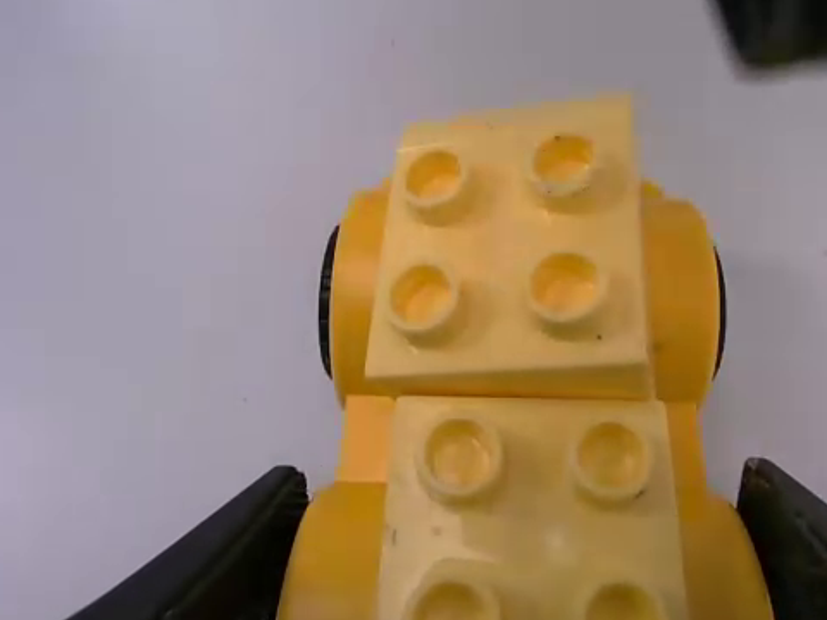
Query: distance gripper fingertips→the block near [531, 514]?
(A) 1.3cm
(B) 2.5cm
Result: B
